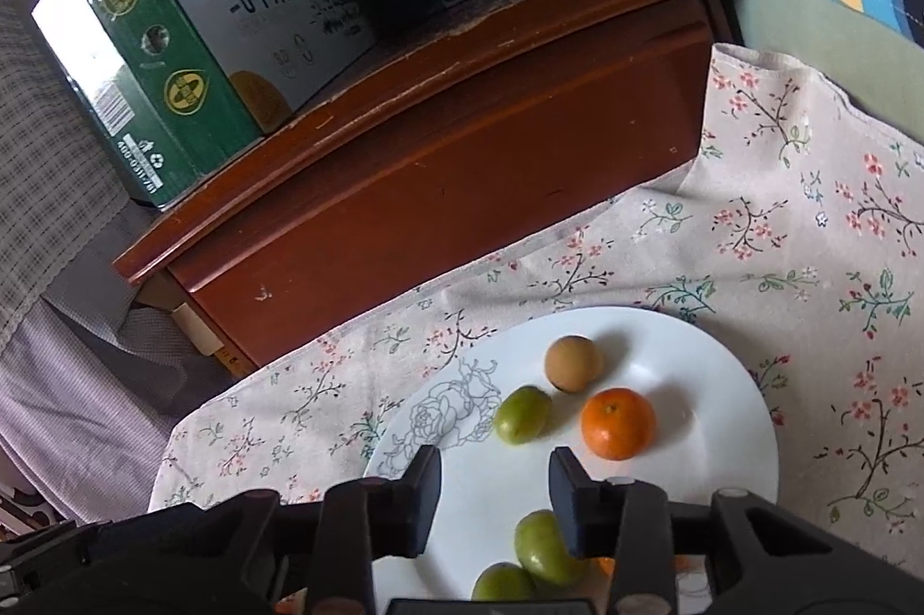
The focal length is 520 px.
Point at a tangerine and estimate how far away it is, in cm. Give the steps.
Pixel: (618, 416)
Edges: (581, 424), (655, 424)
Size in pixels = 655 - 581 = 74 px
Actual size ~ 3.3 cm
Depth = focal length * actual size / size in pixels = 520 * 3.3 / 74 = 23.2 cm
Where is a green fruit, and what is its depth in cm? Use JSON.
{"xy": [540, 548], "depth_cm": 18.7}
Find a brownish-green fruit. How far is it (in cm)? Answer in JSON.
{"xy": [502, 582], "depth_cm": 18.2}
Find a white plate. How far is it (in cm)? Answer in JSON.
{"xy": [714, 439], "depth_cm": 20.4}
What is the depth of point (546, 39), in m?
0.260
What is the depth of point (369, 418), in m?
0.332
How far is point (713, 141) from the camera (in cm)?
29.8
